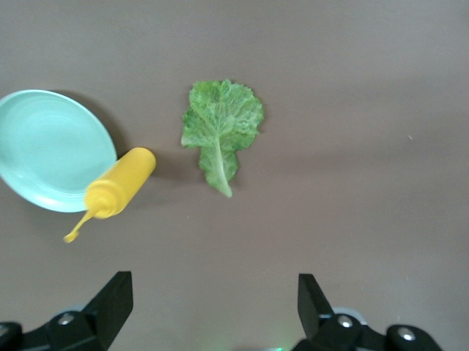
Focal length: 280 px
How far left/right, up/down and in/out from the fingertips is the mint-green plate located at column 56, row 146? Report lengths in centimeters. left by 27.4 centimetres; up by 7.4 centimetres; forward by 29.8 centimetres
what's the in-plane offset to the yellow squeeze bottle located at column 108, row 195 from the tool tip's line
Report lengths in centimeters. left by 13.3 centimetres; up by 2.0 centimetres
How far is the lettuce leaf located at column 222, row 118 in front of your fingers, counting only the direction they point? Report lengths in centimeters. 26.2 centimetres
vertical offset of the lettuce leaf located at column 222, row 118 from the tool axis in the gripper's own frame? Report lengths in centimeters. up by 11.4 centimetres
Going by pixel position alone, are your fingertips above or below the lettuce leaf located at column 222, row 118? below
